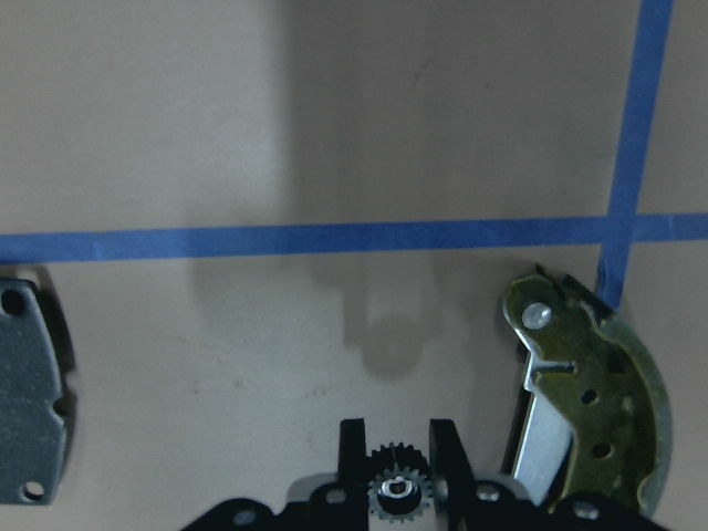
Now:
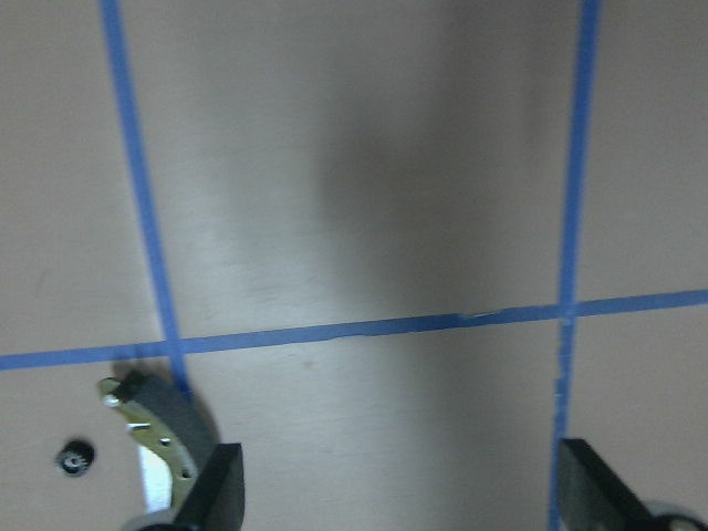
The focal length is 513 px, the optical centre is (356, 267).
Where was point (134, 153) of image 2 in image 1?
out of view
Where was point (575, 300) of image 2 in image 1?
out of view
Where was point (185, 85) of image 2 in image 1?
out of view
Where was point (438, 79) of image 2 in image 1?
out of view
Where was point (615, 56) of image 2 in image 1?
out of view
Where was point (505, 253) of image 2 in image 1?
out of view
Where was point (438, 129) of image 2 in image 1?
out of view
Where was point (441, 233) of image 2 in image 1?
out of view
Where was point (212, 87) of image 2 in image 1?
out of view
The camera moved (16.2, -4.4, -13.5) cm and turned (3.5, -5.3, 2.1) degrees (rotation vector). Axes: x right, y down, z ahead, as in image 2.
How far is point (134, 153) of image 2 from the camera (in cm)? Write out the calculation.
In image 1: out of view, so can't triangulate
Depth ~ 26.8 cm
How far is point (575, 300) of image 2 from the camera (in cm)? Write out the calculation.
In image 1: out of view, so can't triangulate
Depth ~ 29.8 cm
